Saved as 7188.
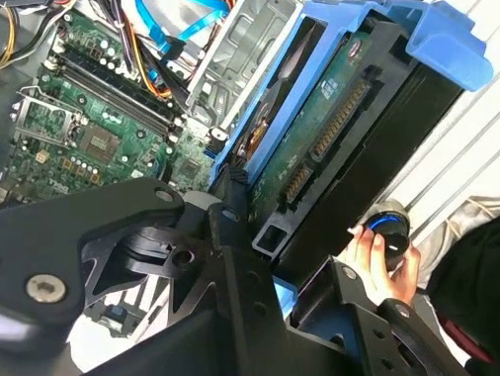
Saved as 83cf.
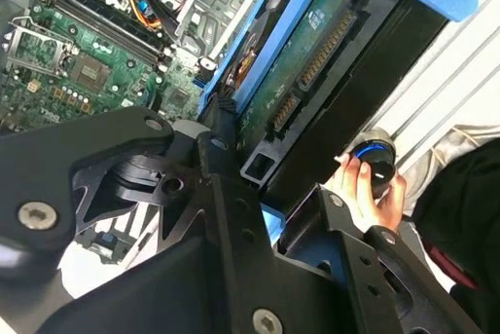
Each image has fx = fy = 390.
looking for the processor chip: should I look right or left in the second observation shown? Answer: Left
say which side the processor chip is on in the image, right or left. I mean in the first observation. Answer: Left
